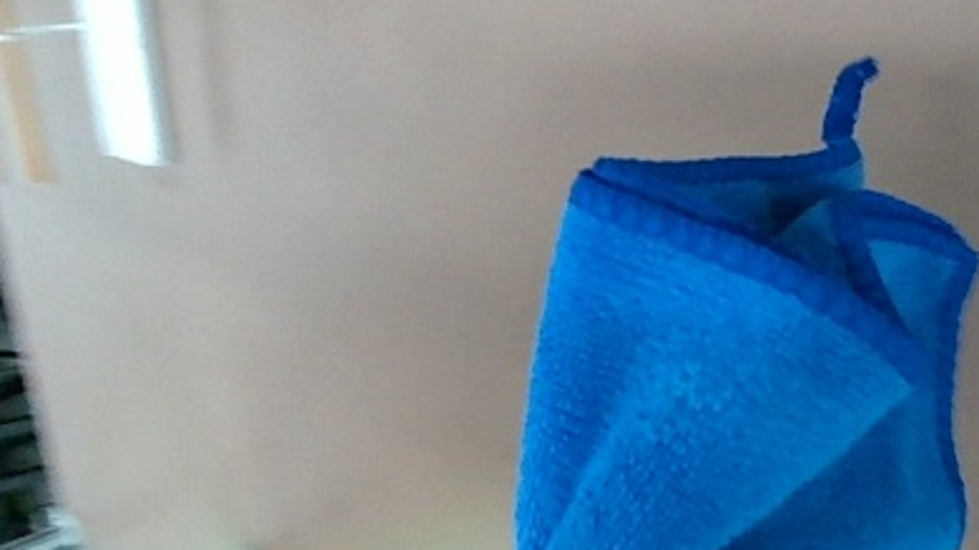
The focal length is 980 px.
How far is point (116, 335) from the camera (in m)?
1.064
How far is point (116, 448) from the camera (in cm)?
116.2
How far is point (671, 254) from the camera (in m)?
0.143
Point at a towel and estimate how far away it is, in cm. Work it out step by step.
Pixel: (741, 440)
Edges: (532, 370), (949, 413)
Apparent size = sqrt((949 - 532)^2 + (413 - 370)^2) = 419 px
Actual size ≈ 6.6 cm
Distance from the camera = focal length * actual size / apparent size = 980 * 6.6 / 419 = 15.4 cm
